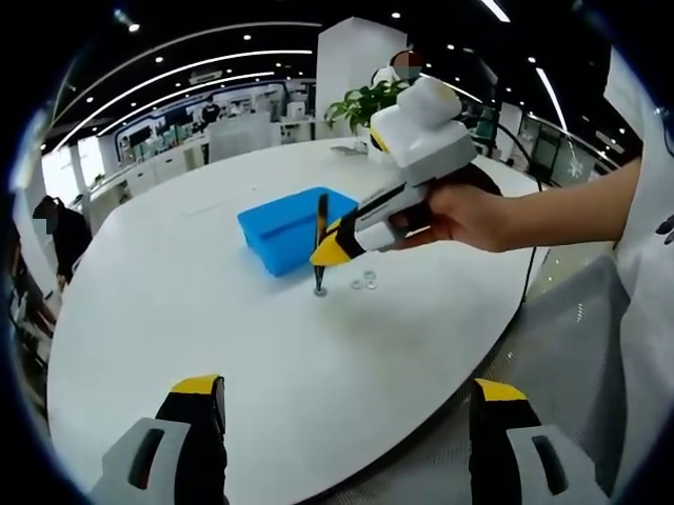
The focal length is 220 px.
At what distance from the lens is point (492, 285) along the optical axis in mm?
291

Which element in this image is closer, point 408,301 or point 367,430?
point 367,430

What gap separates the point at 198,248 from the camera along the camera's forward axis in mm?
331

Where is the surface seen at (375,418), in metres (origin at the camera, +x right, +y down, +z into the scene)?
(0.023, 0.128, 0.165)

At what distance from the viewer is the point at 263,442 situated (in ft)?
0.462

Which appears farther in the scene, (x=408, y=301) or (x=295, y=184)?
(x=295, y=184)

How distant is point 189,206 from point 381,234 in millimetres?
560

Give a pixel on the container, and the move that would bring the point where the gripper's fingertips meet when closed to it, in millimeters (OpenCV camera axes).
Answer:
(284, 234), offset (-111, -123, 241)

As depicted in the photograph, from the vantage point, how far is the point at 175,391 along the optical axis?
0.069 metres

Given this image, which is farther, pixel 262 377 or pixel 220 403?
pixel 262 377

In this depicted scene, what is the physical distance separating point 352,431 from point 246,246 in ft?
1.007

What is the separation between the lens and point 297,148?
871 millimetres

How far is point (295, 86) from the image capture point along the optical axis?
3760mm

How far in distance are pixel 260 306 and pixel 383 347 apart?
0.150 m

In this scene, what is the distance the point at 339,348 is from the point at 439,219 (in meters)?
0.161

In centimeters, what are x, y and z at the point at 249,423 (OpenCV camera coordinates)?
(-9.1, 13.6, 15.2)

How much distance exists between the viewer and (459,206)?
0.487ft

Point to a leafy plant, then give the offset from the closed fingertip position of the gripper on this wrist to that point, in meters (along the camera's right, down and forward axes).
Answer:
[363, 103], offset (0.042, -0.595, 0.438)

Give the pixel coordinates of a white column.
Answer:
(348, 63)

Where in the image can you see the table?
(158,316)

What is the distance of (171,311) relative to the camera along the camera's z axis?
23.1cm
